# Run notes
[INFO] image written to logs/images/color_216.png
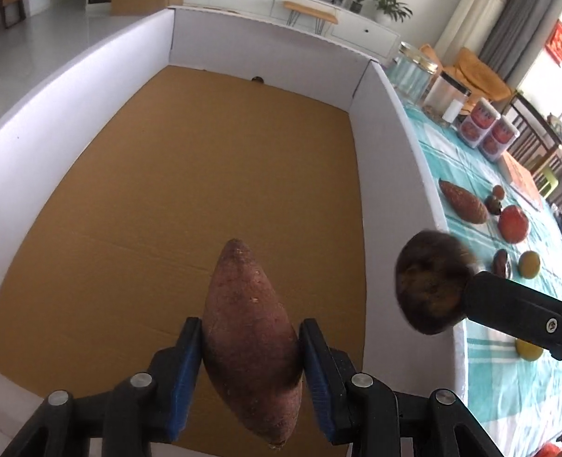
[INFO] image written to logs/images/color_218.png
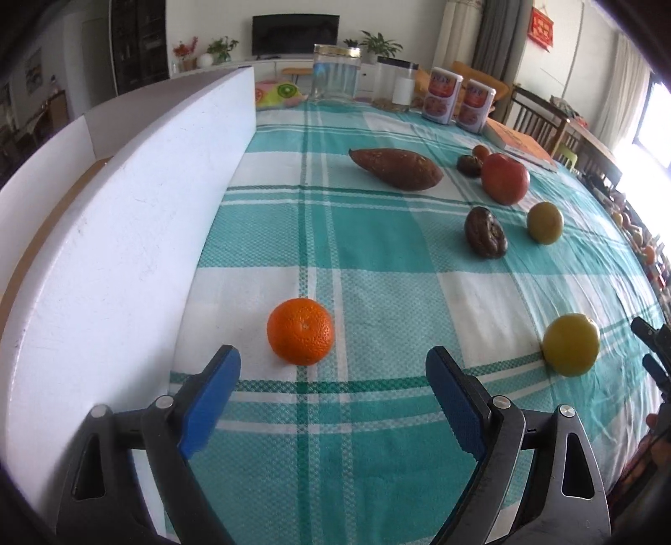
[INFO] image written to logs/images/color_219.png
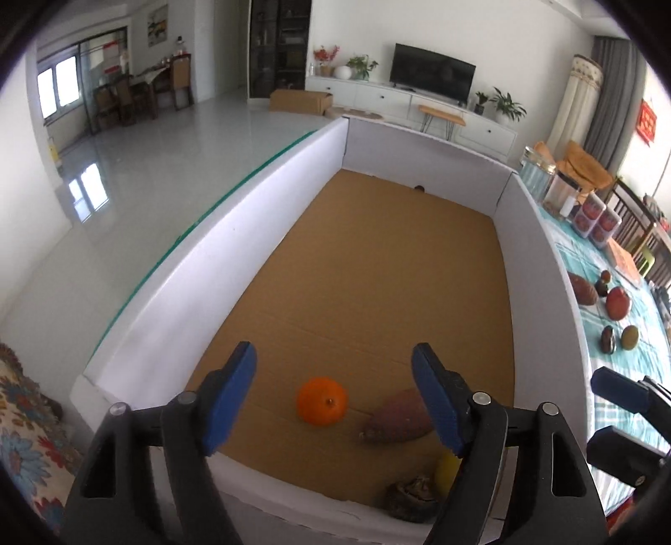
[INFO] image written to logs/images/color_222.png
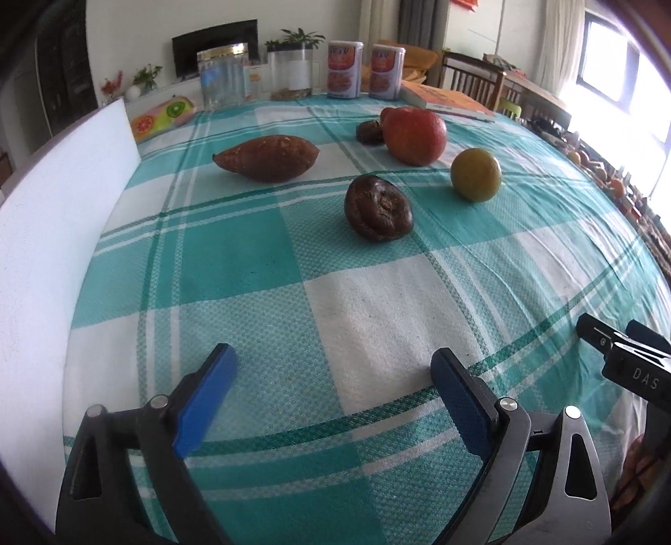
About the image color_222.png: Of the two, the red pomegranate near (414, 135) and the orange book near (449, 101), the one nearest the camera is the red pomegranate.
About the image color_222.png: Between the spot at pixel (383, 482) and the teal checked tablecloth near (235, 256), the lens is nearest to the spot at pixel (383, 482).
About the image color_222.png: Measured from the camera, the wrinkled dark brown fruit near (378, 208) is 14.7 centimetres away.
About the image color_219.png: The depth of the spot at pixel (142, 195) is 131.4 centimetres.
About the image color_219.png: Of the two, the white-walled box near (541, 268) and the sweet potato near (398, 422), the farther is the white-walled box.
